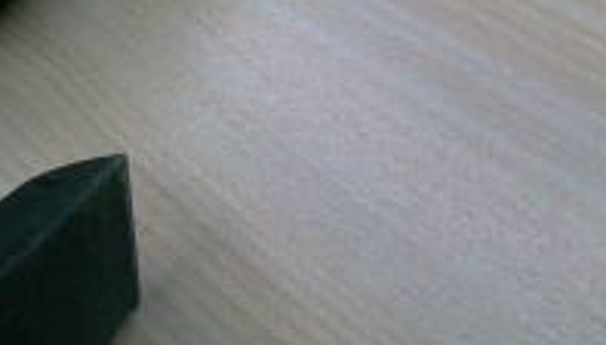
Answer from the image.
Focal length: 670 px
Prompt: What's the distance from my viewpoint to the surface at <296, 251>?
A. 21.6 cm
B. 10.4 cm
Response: B

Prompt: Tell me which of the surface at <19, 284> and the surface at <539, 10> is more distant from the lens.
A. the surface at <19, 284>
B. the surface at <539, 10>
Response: B

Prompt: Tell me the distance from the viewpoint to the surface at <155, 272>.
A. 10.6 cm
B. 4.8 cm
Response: A

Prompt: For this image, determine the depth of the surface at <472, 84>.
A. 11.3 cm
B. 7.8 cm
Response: A

